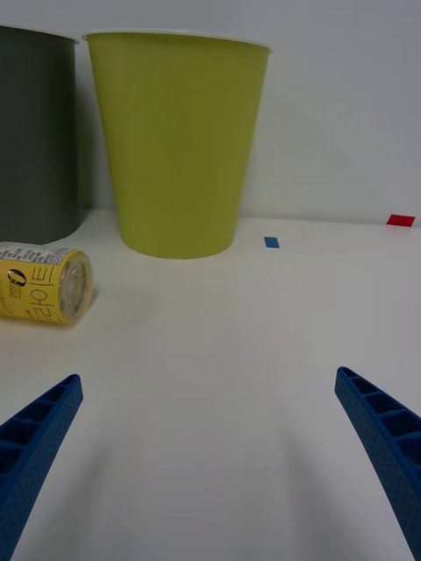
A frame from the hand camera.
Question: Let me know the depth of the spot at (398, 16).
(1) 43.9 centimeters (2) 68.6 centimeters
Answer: 1

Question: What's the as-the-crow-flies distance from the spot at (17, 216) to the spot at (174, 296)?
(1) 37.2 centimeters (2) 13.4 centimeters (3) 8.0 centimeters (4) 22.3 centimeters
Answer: 4

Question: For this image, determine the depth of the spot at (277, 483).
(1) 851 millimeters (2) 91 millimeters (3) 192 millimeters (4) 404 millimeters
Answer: 3

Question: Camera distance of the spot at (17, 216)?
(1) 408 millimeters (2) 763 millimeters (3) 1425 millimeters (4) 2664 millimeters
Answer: 1

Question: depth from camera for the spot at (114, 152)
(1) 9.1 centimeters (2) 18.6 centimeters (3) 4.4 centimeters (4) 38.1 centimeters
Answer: 4

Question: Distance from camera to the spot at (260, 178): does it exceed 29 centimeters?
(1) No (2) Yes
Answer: 2

